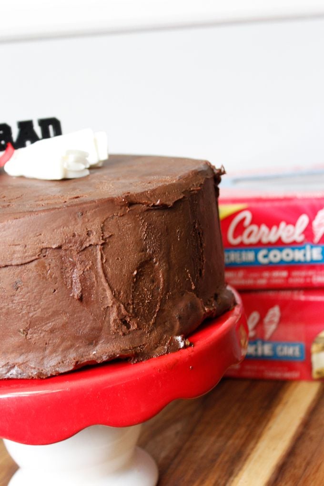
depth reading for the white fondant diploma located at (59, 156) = 51 centimeters
